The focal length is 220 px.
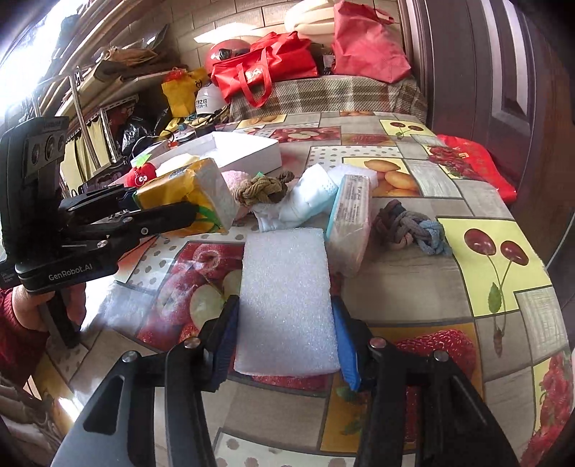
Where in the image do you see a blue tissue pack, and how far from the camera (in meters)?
(350, 223), 0.130 meters

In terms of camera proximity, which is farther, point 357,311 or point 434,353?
point 357,311

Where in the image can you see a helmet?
(224, 50)

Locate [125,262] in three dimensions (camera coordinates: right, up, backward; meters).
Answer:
(-0.196, -0.022, -0.222)

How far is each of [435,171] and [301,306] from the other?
0.294m

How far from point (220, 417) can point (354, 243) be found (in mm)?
138

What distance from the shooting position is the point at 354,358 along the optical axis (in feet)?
0.228

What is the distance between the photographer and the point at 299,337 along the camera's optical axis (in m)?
0.097

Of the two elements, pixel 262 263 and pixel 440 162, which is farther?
pixel 440 162

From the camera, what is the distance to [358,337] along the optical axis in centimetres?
7.9

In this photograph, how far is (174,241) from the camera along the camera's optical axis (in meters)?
0.235

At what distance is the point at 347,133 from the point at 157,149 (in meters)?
0.526

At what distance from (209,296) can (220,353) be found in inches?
3.96

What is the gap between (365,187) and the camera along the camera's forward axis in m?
0.162

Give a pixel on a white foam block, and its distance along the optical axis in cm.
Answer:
(286, 301), 11.1 cm

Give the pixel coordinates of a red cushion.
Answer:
[474,161]

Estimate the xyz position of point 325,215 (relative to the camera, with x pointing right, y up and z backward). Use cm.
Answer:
(3.5, 2.5, -18.9)

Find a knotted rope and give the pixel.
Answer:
(261,188)

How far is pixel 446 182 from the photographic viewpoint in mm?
232

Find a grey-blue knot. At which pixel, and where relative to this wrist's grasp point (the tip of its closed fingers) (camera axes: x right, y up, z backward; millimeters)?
[410,228], offset (95, 49, -21)

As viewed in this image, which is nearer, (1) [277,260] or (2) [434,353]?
(2) [434,353]

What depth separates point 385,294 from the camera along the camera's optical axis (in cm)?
14.5

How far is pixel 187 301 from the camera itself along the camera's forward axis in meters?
0.169
